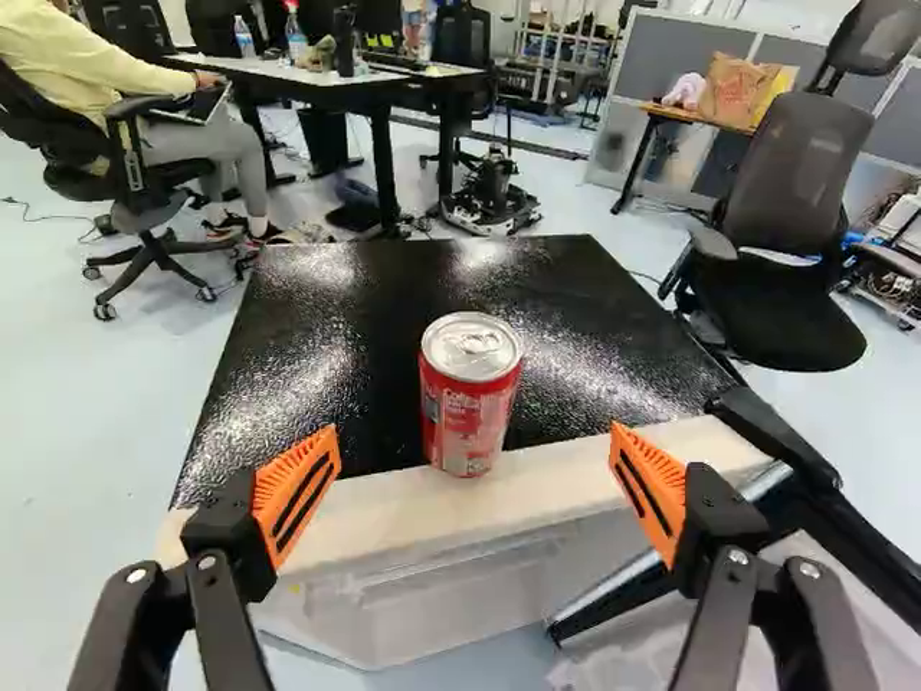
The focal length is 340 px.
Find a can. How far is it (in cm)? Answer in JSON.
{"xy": [469, 411], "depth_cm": 18.6}
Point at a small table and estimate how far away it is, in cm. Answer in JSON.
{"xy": [701, 120], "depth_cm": 218.1}
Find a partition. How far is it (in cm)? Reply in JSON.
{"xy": [656, 58], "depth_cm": 242.1}
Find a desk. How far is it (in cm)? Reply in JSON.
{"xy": [327, 79], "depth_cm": 139.2}
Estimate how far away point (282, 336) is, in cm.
31.5
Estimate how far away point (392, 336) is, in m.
0.330
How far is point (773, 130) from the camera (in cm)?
101.7
